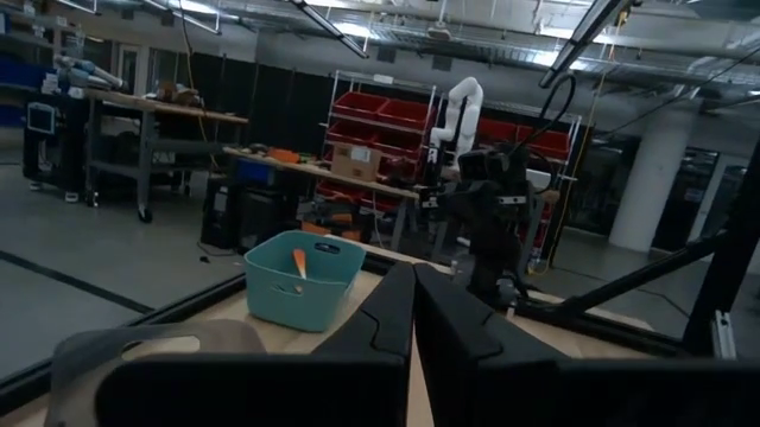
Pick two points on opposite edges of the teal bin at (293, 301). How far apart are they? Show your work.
Physical span ≈ 13.4 cm
Opposite edges: (246, 266), (348, 292)
Span in pixels = √((348 - 246)² + (292 - 266)²) = 105 px
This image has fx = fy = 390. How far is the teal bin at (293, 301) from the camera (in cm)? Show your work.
Distance = focal length × physical span / span in pixels = 390 × 13.4 / 105 = 49.8 cm
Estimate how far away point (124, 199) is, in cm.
357.4
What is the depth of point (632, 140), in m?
4.19
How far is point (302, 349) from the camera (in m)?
0.47
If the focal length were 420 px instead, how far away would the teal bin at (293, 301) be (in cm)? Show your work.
Distance = focal length × physical span / span in pixels = 420 × 13.4 / 105 = 53.6 cm
